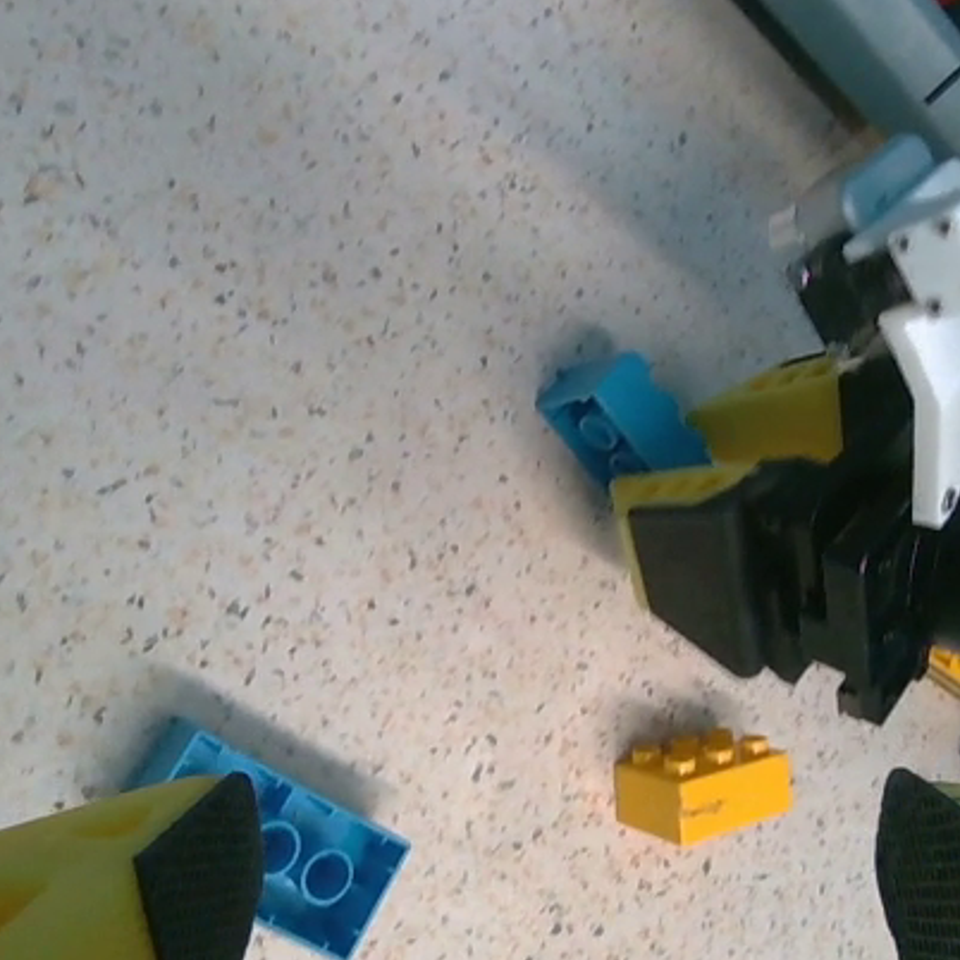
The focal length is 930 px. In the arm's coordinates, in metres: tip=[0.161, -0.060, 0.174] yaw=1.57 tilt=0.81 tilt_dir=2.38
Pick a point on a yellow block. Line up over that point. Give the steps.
Yellow block: pixel (688, 791)
Where the gripper would land: (184, 666)
Offset right in the image ≈ 0.138 m
Offset up in the image ≈ -0.043 m
Image right, in the arm's axes = (cos(yaw), sin(yaw)) = (cos(1.57), sin(1.57)) = (0.001, 1.000)
Image up, in the arm's axes = (-sin(yaw), cos(yaw)) = (-1.000, 0.001)
Move = offset right × image right + offset up × image up = 0.138 × (0.001, 1.000) + (-0.043) × (-1.000, 0.001) = (0.043, 0.138) m
Target = tip + move = (0.161, -0.060) + (0.043, 0.138) = (0.204, 0.078) m
Distance to move = √(0.043² + 0.138²) = 0.145 m
Lined up before the move (within 0.02 m)? 0.145 ≥ 0.02, so no
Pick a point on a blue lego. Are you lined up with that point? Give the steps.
Blue lego: pixel (619, 426)
Where the gripper would land: (184, 666)
Offset right in the image ≈ 0.111 m
Offset up in the image ≈ 0.065 m
Image right, in the arm's axes = (cos(yaw), sin(yaw)) = (cos(1.57), sin(1.57)) = (0.001, 1.000)
Image up, in the arm's axes = (-sin(yaw), cos(yaw)) = (-1.000, 0.001)
Move = offset right × image right + offset up × image up = 0.111 × (0.001, 1.000) + 0.065 × (-1.000, 0.001) = (-0.065, 0.111) m
Target = tip + move = (0.161, -0.060) + (-0.065, 0.111) = (0.096, 0.051) m
Distance to move = √((-0.065)² + 0.111²) = 0.129 m
Lined up (within 0.02 m)? 0.129 ≥ 0.02, so no
